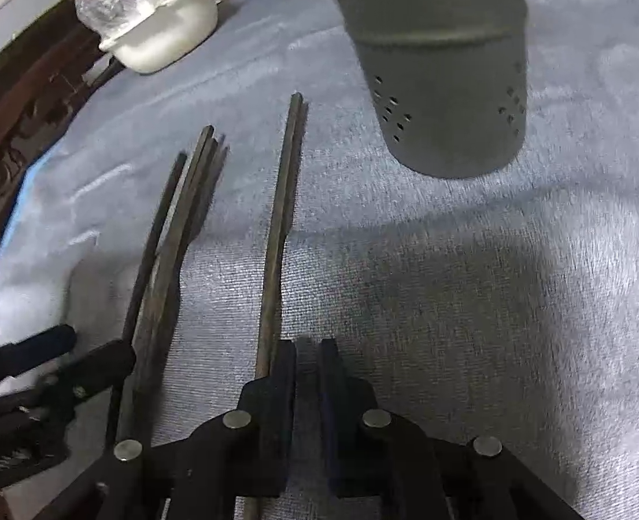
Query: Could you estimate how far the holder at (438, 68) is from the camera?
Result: 0.101 meters
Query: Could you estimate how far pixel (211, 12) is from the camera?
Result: 0.377 meters
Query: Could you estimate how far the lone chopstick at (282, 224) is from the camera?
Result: 0.163 meters
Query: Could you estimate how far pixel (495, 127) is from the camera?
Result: 0.120 meters
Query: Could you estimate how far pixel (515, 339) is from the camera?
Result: 0.104 meters
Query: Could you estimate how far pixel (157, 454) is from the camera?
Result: 0.064 meters
